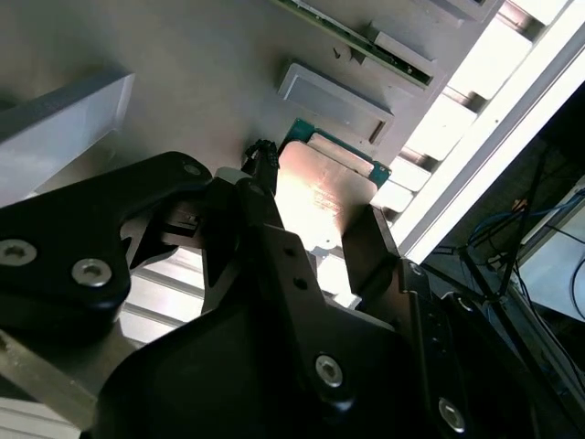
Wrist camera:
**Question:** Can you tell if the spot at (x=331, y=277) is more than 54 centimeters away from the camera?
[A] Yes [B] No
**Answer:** B

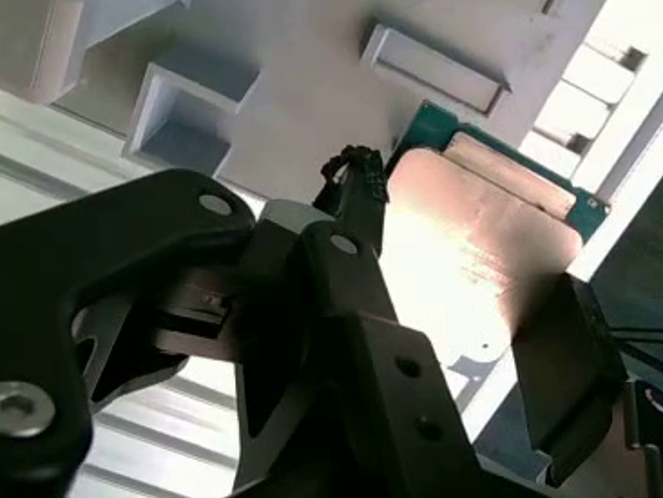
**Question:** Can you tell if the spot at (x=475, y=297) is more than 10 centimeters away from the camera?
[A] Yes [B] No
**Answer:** A

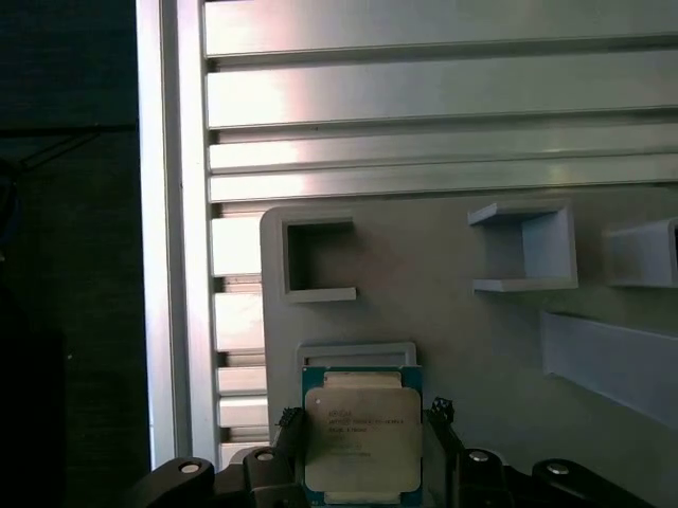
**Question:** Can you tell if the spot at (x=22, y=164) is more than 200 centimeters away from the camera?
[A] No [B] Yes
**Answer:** A

